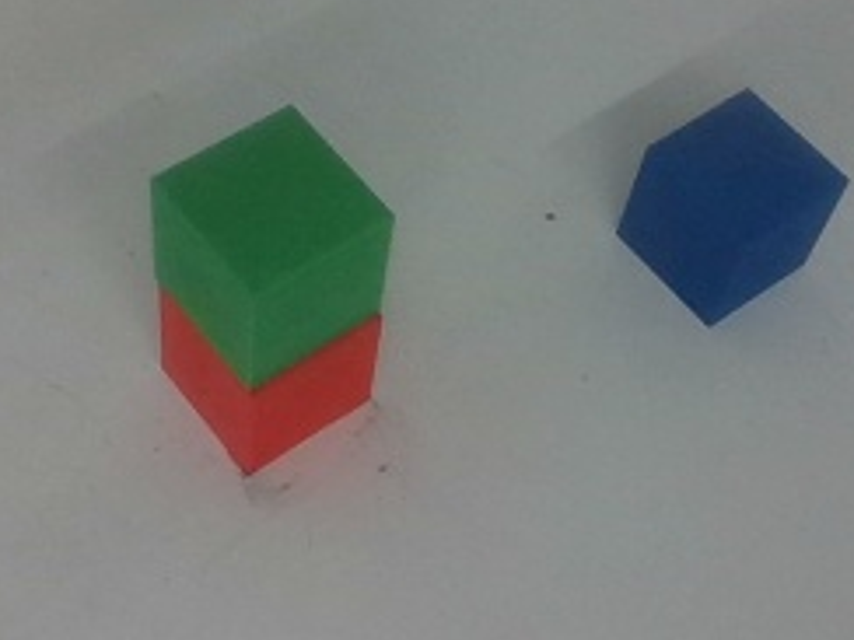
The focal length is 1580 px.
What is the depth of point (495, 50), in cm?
63.9
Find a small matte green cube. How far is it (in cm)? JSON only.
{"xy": [271, 218], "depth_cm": 44.7}
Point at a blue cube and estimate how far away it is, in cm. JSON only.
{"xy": [736, 190], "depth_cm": 53.4}
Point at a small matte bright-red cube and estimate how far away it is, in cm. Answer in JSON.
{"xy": [260, 421], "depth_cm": 48.8}
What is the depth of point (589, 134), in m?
0.61
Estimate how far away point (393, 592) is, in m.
0.49
